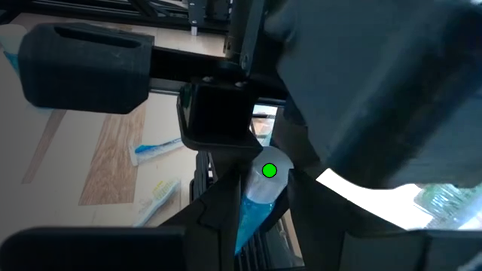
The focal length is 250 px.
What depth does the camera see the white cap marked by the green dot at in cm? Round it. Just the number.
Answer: 11
